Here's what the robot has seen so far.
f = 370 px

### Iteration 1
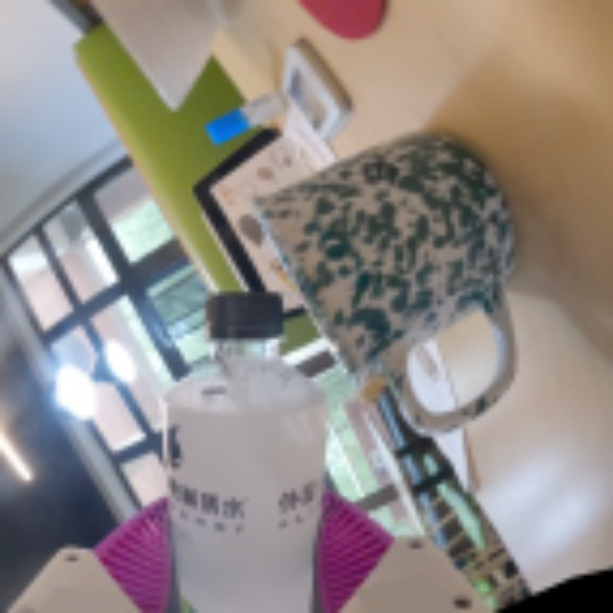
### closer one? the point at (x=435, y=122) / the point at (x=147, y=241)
The point at (x=435, y=122)

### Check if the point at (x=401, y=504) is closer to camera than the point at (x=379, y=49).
No


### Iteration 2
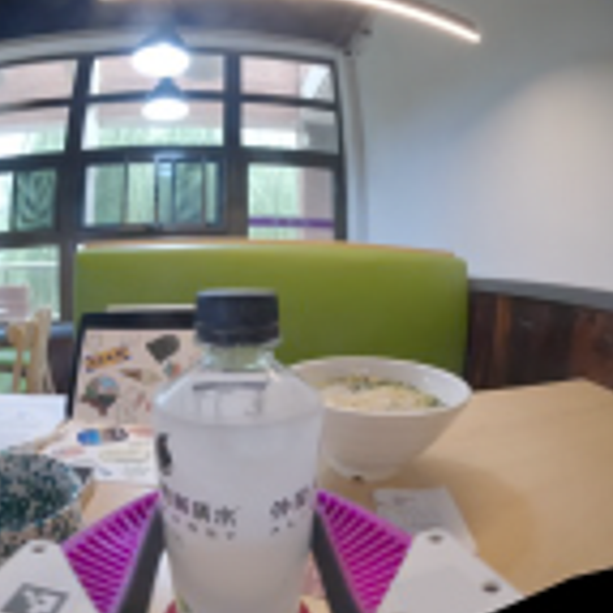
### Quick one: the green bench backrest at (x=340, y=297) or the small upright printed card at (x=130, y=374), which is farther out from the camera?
The green bench backrest

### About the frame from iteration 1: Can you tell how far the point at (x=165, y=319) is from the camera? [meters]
2.95 meters

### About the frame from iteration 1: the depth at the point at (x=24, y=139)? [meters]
1.58 meters

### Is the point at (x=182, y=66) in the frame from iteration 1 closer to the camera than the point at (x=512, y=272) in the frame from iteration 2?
Yes

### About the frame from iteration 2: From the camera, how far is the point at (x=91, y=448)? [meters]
0.36 meters

